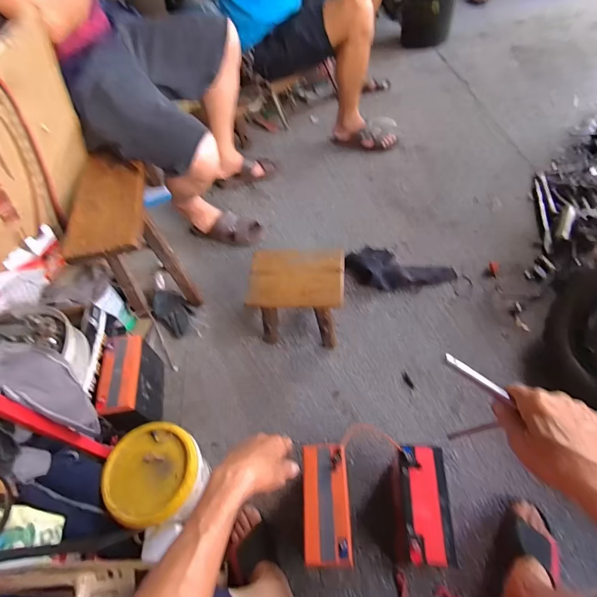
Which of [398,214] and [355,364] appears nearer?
[355,364]

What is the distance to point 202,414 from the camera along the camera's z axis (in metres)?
0.890

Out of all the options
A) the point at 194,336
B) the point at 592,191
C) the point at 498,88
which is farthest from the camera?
the point at 498,88

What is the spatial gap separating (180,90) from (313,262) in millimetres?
688

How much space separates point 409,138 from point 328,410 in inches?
50.45

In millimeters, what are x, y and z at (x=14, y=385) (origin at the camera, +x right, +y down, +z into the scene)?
(-425, 130, 538)

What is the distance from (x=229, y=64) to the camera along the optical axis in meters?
1.138

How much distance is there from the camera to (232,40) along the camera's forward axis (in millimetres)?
1107

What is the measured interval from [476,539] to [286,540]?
1.234 ft

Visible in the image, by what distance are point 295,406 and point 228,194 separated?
87.1cm

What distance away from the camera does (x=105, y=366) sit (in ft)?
2.643

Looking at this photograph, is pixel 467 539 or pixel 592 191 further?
pixel 592 191

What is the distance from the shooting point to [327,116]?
5.403ft

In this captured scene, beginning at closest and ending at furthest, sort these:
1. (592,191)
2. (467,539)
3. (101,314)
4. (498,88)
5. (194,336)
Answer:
(467,539), (101,314), (194,336), (592,191), (498,88)

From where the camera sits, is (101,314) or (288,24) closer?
(101,314)

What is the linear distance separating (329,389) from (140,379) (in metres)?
0.447

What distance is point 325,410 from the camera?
0.883 m

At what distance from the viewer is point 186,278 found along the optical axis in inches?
38.09

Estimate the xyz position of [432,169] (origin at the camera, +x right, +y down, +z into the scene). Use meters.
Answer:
(0.518, -0.499, 1.391)

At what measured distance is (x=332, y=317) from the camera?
1003 mm

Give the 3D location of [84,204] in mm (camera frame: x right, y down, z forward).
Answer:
(-454, -200, 766)

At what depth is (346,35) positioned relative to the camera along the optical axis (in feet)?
3.944

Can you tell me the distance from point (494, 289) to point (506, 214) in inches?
13.87
